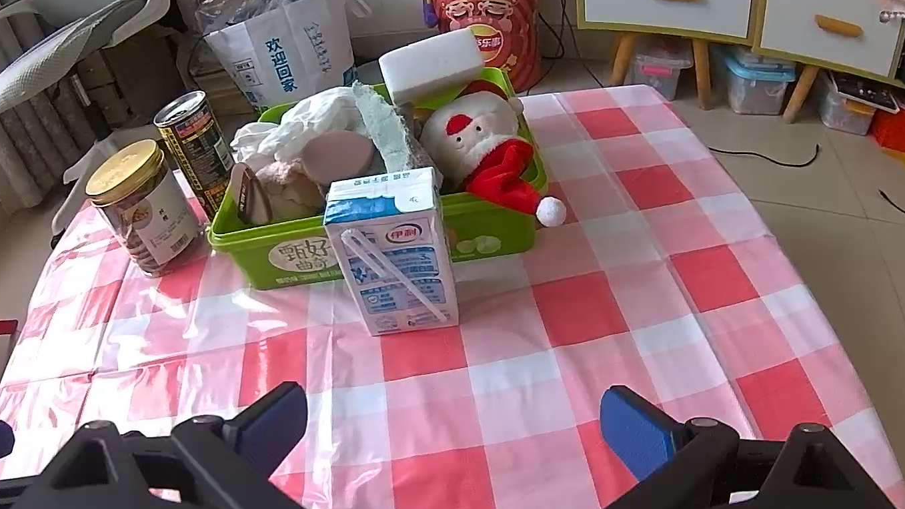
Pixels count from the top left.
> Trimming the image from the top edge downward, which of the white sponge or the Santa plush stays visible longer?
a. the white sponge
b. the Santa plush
b
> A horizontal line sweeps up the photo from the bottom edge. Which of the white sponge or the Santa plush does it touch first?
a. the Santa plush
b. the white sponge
a
